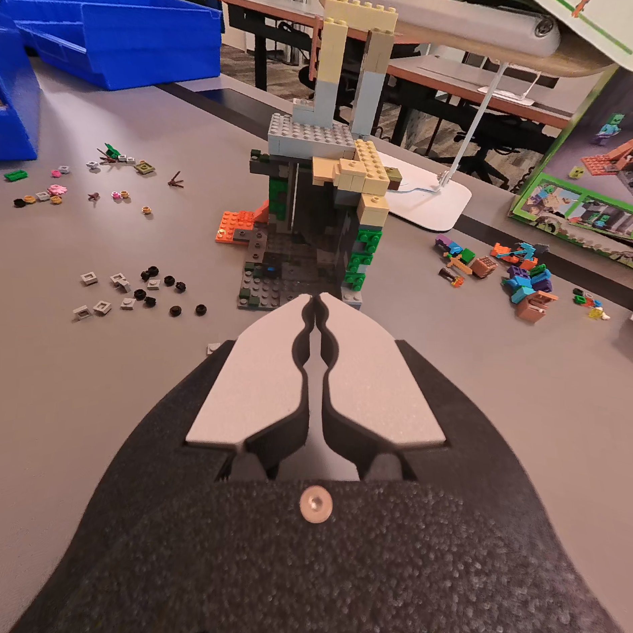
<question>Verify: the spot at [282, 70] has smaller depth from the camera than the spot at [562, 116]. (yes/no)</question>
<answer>no</answer>
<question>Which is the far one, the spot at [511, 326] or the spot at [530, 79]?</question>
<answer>The spot at [530, 79] lies farther out.</answer>
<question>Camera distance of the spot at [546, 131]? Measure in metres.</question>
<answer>Somewhere near 1.331 m.</answer>
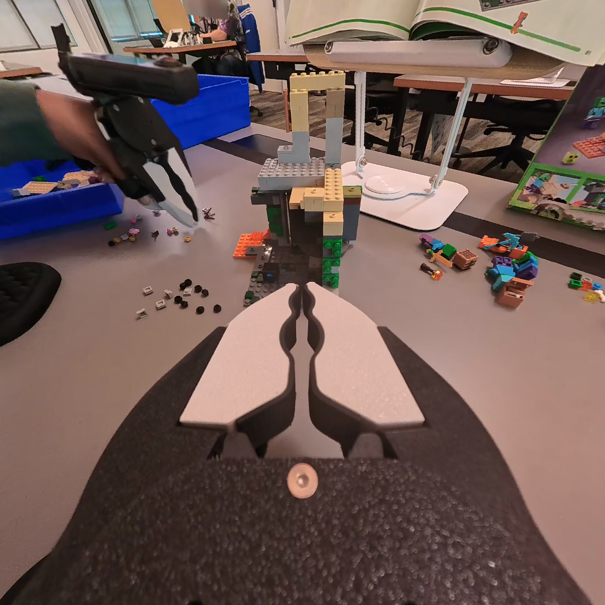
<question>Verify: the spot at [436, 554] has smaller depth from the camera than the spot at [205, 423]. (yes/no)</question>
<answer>yes</answer>
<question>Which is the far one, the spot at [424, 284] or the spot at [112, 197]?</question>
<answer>The spot at [112, 197] lies farther out.</answer>
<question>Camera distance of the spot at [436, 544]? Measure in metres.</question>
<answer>Somewhere near 0.042 m.</answer>
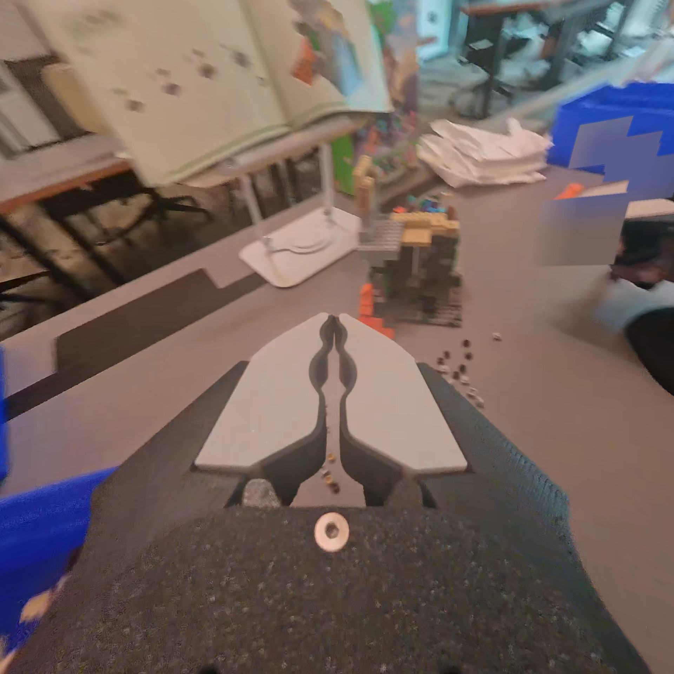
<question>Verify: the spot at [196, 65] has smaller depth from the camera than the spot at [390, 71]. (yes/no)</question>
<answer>yes</answer>
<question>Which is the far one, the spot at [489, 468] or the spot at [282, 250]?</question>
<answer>The spot at [282, 250] lies farther out.</answer>
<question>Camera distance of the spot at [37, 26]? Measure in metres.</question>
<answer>Somewhere near 3.587 m.</answer>
